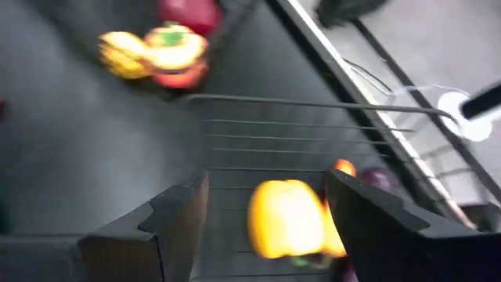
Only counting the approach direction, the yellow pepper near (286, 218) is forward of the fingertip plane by 11.7 cm.
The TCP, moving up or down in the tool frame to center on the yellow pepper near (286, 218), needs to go 10.7 cm down.
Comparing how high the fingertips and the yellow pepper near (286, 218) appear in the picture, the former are higher.
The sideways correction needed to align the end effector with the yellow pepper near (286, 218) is 2.6 cm to the right.
